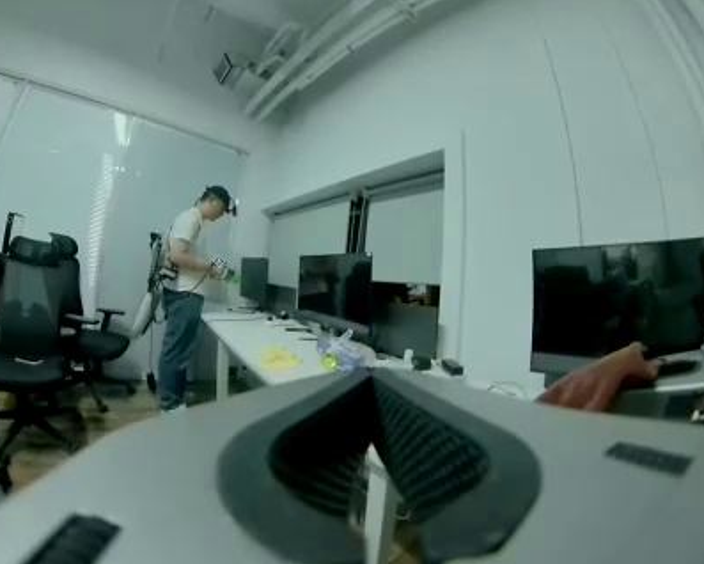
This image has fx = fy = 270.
What depth does the camera see the spot at x=497, y=206 at?
Answer:
99.3 cm
Does the spot at x=279, y=334 appear deeper in the image than the spot at x=508, y=286?
Answer:
yep
Quick one: the spot at x=445, y=61 or the spot at x=586, y=103, which is farther out from the camera?
Answer:
the spot at x=445, y=61
Tell me the distance from the camera to the spot at x=219, y=94.
Answer:
228.6 cm
Give me the direct distance from the spot at x=279, y=334 to the spot at x=445, y=61.
Answer:
184.9 cm
